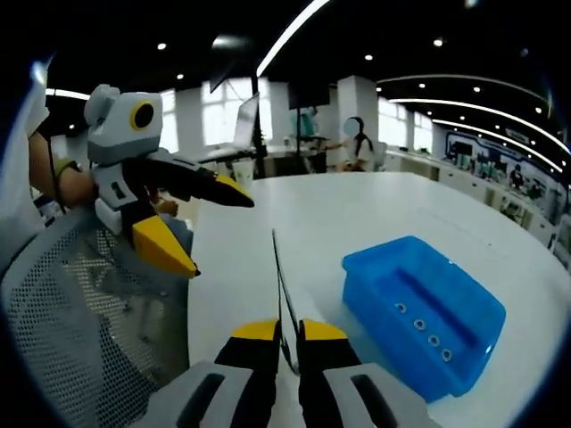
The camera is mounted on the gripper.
> Where along the depth axis is the surface at 388,347, counting from the camera?
12.1 centimetres
> What's the additional depth of the surface at 338,170 compared with the surface at 141,317?
204.3 centimetres
> How far is the surface at 402,131 from where the picture was taken?
445.6 centimetres
> Depth reading at the surface at 389,124?
426.0 centimetres
> What is the distance between the camera and the surface at 205,172?
17.2 centimetres
